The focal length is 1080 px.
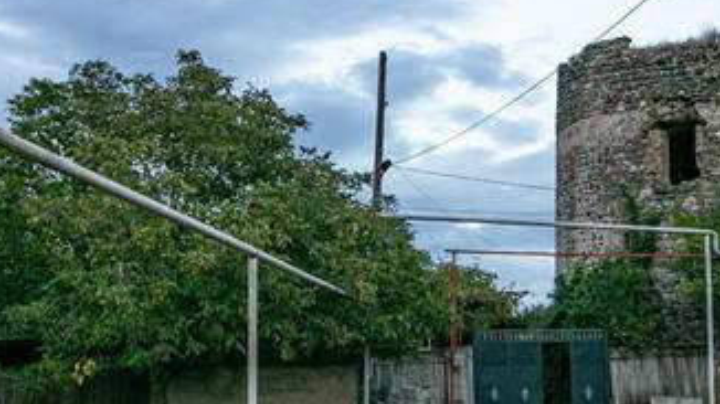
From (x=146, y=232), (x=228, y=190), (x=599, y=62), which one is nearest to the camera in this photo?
(x=146, y=232)

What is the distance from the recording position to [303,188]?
15255mm

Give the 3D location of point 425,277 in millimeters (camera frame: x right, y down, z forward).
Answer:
(973, 1111, 16035)

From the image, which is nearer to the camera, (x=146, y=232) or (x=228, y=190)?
(x=146, y=232)

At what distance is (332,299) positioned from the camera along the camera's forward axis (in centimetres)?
1475

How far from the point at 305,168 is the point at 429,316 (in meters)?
2.84

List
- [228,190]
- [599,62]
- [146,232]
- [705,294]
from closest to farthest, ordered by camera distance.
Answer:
[146,232]
[228,190]
[705,294]
[599,62]

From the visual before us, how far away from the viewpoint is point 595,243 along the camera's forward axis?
25887mm

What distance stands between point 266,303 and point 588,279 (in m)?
11.9

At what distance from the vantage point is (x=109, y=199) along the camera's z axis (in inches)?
550

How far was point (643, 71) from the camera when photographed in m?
25.3

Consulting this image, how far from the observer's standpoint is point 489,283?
23.1 meters

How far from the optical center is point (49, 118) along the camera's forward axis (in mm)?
17211

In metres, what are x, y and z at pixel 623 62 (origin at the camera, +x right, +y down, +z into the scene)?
(6.35, -3.35, 25.66)

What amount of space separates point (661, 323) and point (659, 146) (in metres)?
4.20

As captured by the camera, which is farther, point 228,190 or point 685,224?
point 685,224

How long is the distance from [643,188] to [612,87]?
2.64 m

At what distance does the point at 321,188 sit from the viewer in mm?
15615

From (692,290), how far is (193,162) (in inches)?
455

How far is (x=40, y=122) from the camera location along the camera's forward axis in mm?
17014

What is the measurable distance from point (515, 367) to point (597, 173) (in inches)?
283

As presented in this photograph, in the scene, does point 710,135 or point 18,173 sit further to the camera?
point 710,135

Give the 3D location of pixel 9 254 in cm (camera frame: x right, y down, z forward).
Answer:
(-494, 75, 1573)
